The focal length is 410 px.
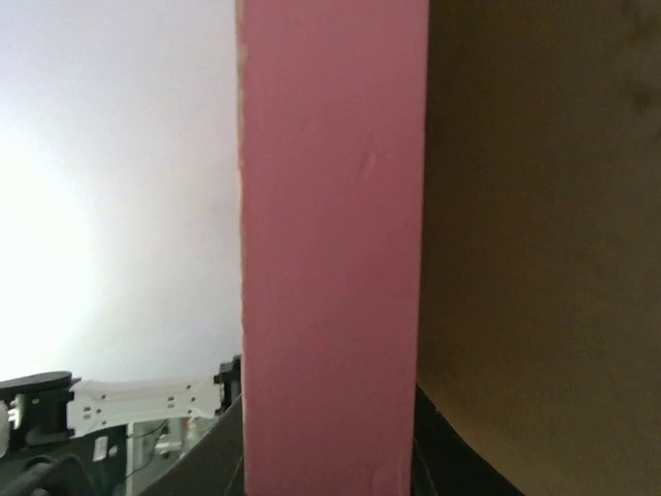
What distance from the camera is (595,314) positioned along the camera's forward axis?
130mm

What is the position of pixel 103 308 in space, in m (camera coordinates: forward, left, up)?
(0.852, 0.482, -0.133)

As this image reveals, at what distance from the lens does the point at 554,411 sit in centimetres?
14.8

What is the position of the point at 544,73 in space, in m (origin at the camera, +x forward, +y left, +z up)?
(0.146, -0.078, 0.063)

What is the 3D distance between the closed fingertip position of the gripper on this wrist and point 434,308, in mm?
155

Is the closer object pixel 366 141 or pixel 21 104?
pixel 366 141

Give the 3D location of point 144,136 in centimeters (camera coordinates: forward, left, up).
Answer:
(75.6, 35.1, 20.5)

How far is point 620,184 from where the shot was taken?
0.119 meters

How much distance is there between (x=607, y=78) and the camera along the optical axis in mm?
122

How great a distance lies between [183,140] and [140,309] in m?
0.378

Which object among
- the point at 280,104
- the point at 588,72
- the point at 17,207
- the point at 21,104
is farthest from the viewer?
the point at 17,207

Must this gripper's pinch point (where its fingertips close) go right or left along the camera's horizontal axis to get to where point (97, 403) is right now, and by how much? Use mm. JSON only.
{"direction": "left", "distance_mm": 310}

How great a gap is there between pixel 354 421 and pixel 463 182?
0.171m

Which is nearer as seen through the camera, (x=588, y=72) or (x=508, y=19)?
(x=588, y=72)

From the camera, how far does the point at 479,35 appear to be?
184 millimetres

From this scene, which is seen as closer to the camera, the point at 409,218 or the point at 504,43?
the point at 409,218

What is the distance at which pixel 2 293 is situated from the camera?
795mm

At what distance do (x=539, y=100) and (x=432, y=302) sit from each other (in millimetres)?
128

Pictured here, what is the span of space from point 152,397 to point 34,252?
449mm

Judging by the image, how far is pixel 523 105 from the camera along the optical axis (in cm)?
15.8

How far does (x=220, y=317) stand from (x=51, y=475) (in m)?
0.713

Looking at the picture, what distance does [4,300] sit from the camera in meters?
0.801

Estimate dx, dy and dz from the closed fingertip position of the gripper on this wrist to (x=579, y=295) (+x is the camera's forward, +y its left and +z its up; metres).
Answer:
(0.040, -0.084, 0.017)

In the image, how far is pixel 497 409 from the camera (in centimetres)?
18.2

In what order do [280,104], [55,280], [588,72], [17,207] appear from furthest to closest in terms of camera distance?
1. [55,280]
2. [17,207]
3. [588,72]
4. [280,104]

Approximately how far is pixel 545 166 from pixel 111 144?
790 mm

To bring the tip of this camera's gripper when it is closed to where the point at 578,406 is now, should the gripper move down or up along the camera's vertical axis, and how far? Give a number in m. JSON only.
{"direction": "down", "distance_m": 0.022}
